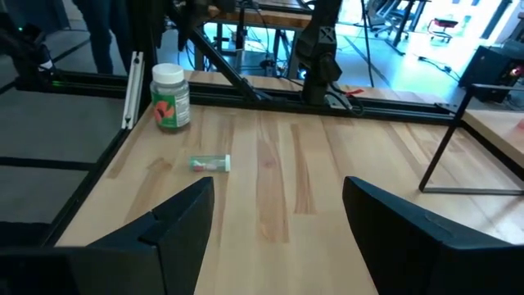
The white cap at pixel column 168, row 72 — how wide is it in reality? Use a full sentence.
The white cap at pixel column 168, row 72 measures 0.049 m across.
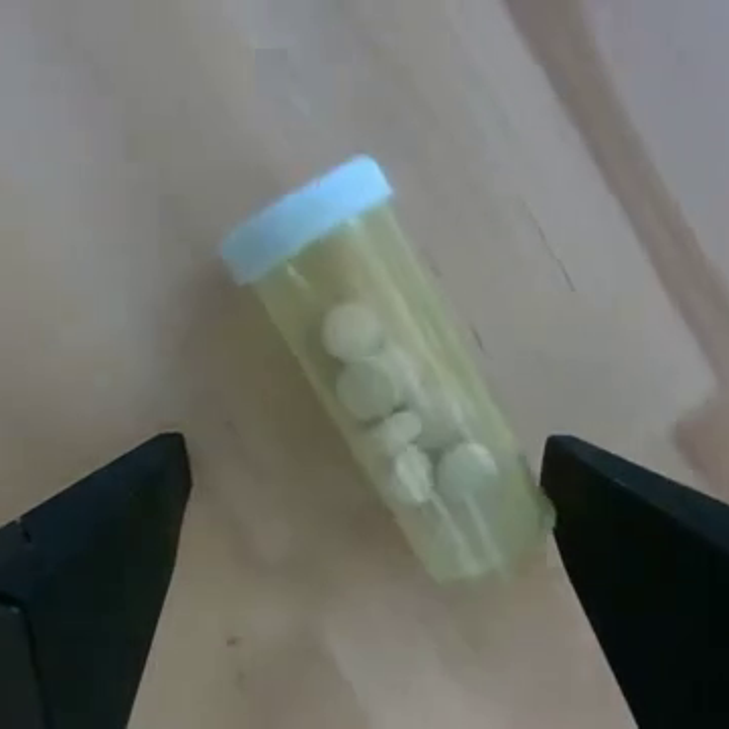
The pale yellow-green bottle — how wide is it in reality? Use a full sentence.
The pale yellow-green bottle measures 0.023 m across.
